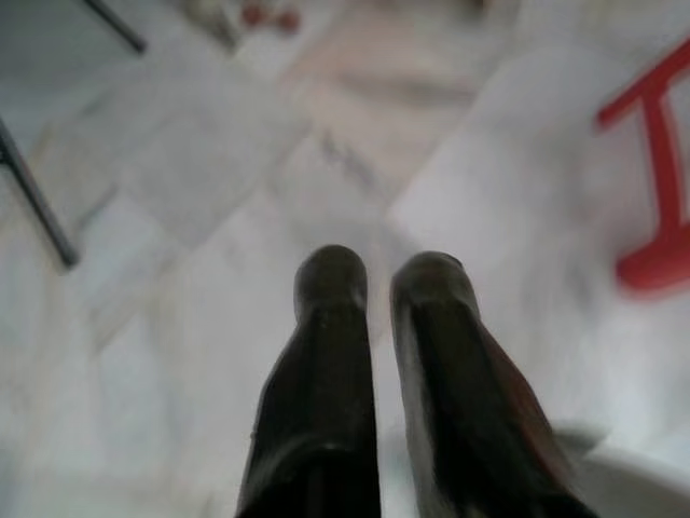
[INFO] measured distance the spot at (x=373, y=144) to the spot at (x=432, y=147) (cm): 10.5
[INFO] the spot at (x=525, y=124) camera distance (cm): 79.4
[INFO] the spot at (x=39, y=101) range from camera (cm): 83.2
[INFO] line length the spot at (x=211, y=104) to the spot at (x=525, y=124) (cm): 57.9
